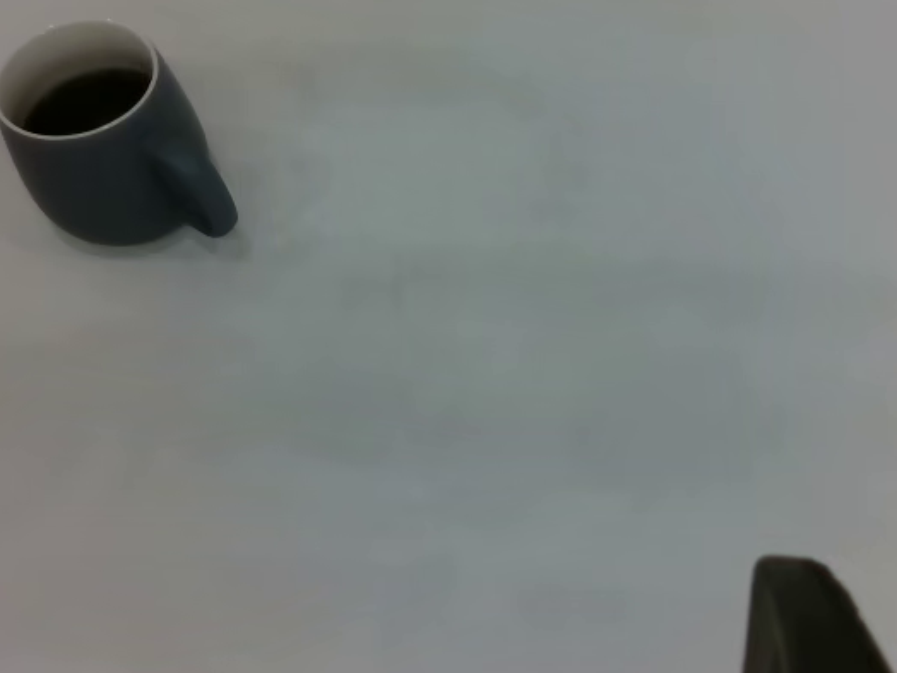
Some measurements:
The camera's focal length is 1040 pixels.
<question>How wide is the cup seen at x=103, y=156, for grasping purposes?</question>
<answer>I'd say 10 cm.</answer>
